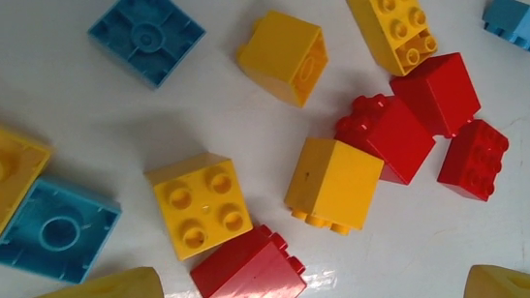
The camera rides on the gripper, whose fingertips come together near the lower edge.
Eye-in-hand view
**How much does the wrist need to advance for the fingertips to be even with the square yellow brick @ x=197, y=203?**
2.1in

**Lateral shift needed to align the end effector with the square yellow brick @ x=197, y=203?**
1.7in left

